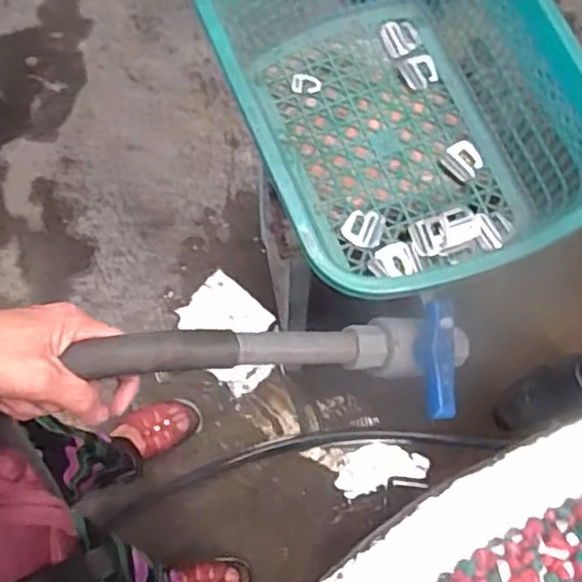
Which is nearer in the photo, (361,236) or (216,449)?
(361,236)

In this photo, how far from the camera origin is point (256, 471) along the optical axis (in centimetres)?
132.2

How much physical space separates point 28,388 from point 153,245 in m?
1.168

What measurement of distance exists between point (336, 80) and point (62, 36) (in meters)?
1.045

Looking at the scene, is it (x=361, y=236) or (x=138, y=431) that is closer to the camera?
(x=361, y=236)

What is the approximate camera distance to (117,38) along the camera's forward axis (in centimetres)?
166.8

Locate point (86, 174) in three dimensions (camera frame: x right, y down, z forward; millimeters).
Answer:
(-472, -262, 1551)

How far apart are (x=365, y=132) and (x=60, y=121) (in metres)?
0.984

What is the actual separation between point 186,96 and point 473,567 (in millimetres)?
1329

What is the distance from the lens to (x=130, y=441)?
1280 mm

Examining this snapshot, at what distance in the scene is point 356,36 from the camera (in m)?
0.893

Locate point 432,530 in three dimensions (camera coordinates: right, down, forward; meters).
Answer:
(0.099, 0.168, 0.444)

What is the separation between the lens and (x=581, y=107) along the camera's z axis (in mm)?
717

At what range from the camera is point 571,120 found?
0.731 metres

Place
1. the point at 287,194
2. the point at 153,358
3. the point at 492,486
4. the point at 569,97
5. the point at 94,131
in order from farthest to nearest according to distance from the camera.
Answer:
the point at 94,131 > the point at 569,97 > the point at 287,194 > the point at 492,486 > the point at 153,358

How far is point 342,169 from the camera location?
838mm

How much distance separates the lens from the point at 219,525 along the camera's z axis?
131.5cm

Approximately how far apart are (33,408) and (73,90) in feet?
4.476

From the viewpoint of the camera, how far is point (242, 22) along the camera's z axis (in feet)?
2.743

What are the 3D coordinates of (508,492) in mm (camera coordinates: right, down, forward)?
(153, 142, 450)

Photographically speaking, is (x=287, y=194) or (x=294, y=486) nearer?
(x=287, y=194)

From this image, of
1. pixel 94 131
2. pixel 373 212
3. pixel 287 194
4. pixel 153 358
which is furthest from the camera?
pixel 94 131

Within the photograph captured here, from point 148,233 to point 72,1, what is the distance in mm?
654
